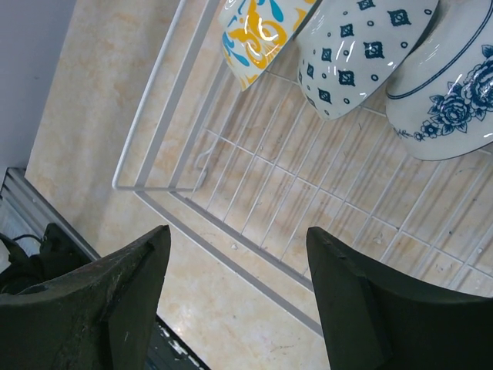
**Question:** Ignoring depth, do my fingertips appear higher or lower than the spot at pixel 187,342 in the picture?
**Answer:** In the picture, the fingertips appear higher than the spot at pixel 187,342.

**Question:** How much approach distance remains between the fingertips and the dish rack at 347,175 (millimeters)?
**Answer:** Approx. 136 mm.

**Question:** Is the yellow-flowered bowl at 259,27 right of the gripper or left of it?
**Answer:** My answer: right.

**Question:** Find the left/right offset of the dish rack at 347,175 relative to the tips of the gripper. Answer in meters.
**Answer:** 0.111 m right.

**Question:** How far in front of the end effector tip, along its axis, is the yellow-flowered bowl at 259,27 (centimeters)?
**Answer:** Around 15.6 cm to go.

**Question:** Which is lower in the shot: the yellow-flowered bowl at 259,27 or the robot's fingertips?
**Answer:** In the shot, the robot's fingertips appear lower than the yellow-flowered bowl at 259,27.

